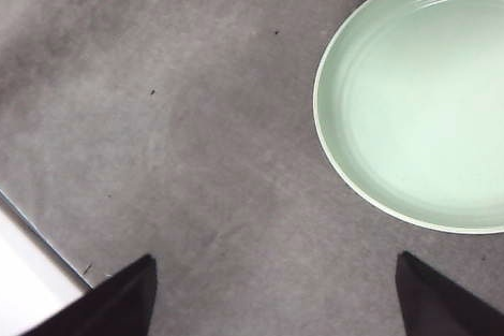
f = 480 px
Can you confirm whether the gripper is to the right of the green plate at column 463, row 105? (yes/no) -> no
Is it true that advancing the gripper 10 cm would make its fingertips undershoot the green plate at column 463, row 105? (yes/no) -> yes
